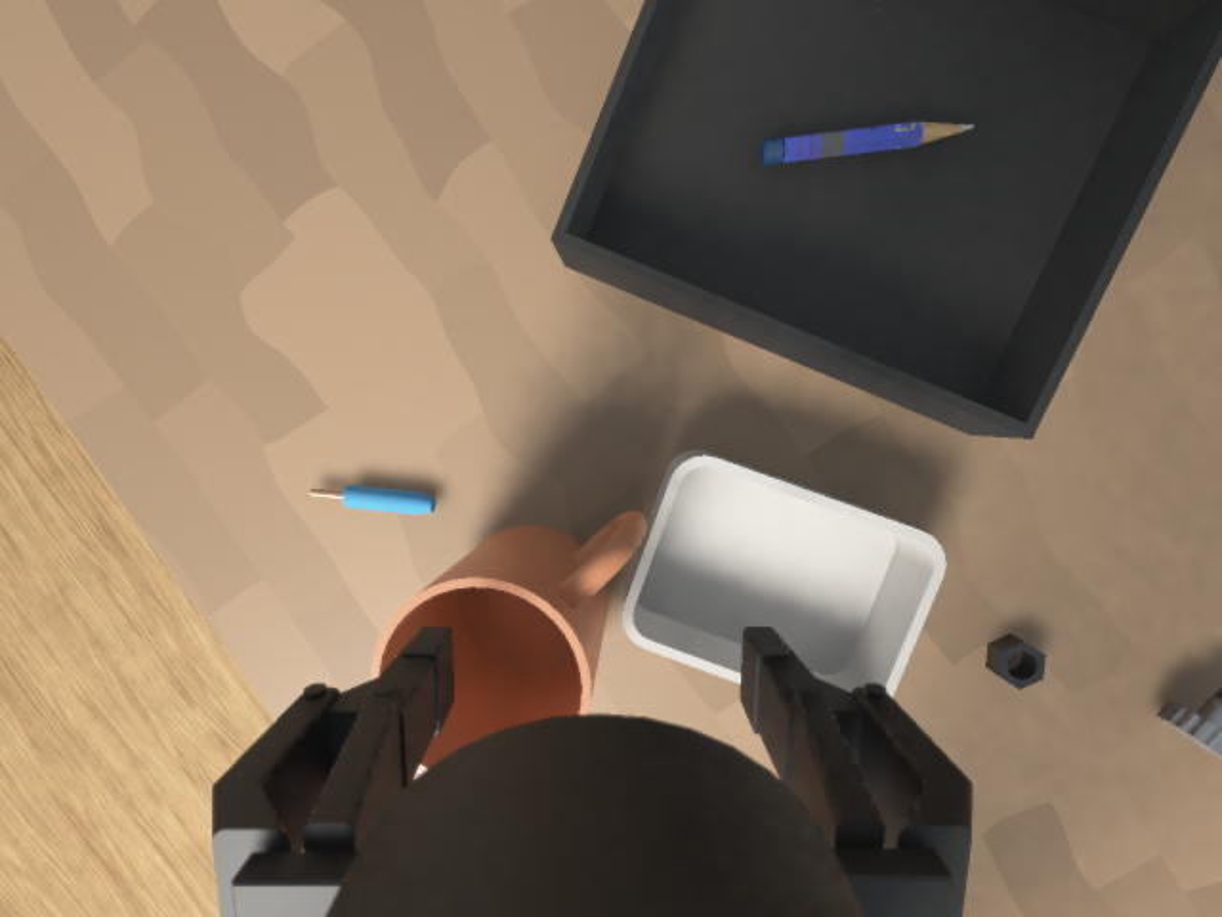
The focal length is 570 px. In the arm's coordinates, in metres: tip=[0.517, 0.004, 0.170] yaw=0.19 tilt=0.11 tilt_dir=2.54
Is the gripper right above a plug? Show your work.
Plug: at (380, 499)
Where the gripper would land: (616, 563)
Gap right in the picture ≈ -0.109 m
Gap up in the picture ≈ 0.031 m
Picture right, in the arm's axes = (cos(yaw), sin(yaw)) = (cos(0.19), sin(0.19)) = (0.982, 0.189)
Picture up, in the arm's axes = (-sin(yaw), cos(yaw)) = (-0.189, 0.982)
Move = gap right × picture right + gap up × picture up = -0.109 × (0.982, 0.189) + 0.031 × (-0.189, 0.982) = (-0.113, 0.010) m
Target = tip + move = (0.517, 0.004) + (-0.113, 0.010) = (0.404, 0.014) m
Length of the move = √((-0.113)² + 0.010²) = 0.113 m
Lined up (within 0.02 m)? 0.113 ≥ 0.02, so no
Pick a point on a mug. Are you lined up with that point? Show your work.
Mug: at (512, 633)
Where the gripper would land: (616, 563)
Gap right in the picture ≈ -0.049 m
Gap up in the picture ≈ -0.033 m
Picture right, in the arm's axes = (cos(yaw), sin(yaw)) = (cos(0.19), sin(0.19)) = (0.982, 0.189)
Picture up, in the arm's axes = (-sin(yaw), cos(yaw)) = (-0.189, 0.982)
Move = gap right × picture right + gap up × picture up = -0.049 × (0.982, 0.189) + (-0.033) × (-0.189, 0.982) = (-0.042, -0.042) m
Target = tip + move = (0.517, 0.004) + (-0.042, -0.042) = (0.475, -0.038) m
Length of the move = √((-0.042)² + (-0.042)²) = 0.059 m
Lined up (within 0.02 m)? 0.059 ≥ 0.02, so no
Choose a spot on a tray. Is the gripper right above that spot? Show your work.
Tray: at (778, 575)
Where the gripper would land: (616, 563)
Gap right in the picture ≈ 0.075 m
Gap up in the picture ≈ -0.003 m
Picture right, in the arm's axes = (cos(yaw), sin(yaw)) = (cos(0.19), sin(0.19)) = (0.982, 0.189)
Picture up, in the arm's axes = (-sin(yaw), cos(yaw)) = (-0.189, 0.982)
Move = gap right × picture right + gap up × picture up = 0.075 × (0.982, 0.189) + (-0.003) × (-0.189, 0.982) = (0.074, 0.011) m
Target = tip + move = (0.517, 0.004) + (0.074, 0.011) = (0.591, 0.015) m
Length of the move = √(0.074² + 0.011²) = 0.075 m
Lined up (within 0.02 m)? 0.075 ≥ 0.02, so no
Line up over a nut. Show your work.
Nut: at (1026, 667)
Where the gripper would land: (616, 563)
Gap right in the picture ≈ 0.186 m
Gap up in the picture ≈ -0.043 m
Picture right, in the arm's axes = (cos(yaw), sin(yaw)) = (cos(0.19), sin(0.19)) = (0.982, 0.189)
Picture up, in the arm's axes = (-sin(yaw), cos(yaw)) = (-0.189, 0.982)
Move = gap right × picture right + gap up × picture up = 0.186 × (0.982, 0.189) + (-0.043) × (-0.189, 0.982) = (0.191, -0.007) m
Target = tip + move = (0.517, 0.004) + (0.191, -0.007) = (0.708, -0.003) m
Length of the move = √(0.191² + (-0.007)²) = 0.191 m
Already lined up (within 0.02 m)? 0.191 ≥ 0.02, so no
